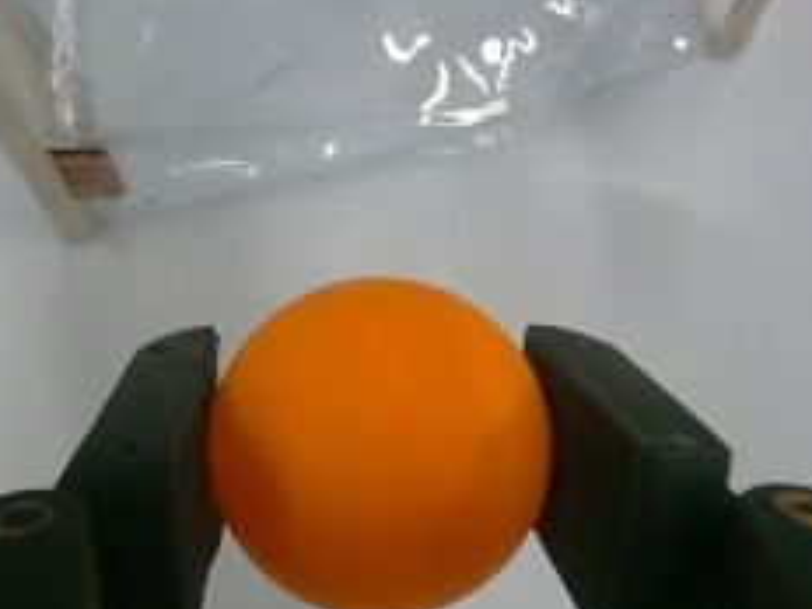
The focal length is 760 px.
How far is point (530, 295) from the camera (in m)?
0.267
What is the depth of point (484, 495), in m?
0.088
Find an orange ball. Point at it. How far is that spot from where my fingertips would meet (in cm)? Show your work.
Where the fingertips would meet: at (376, 464), depth ≈ 11.2 cm
Orange ball: at (376, 418), depth ≈ 8.8 cm
Forward = object depth − fingertip depth = 8.8 − 11.2 = -2.4 cm
Right of the fingertips ≈ -0.2 cm
Down from the fingertips ≈ -0.7 cm
Total distance = √(forward² + right² + down²) = √((-2.4)² + (-0.2)² + (-0.7)²) = 2.5 cm
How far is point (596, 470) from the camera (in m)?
0.086
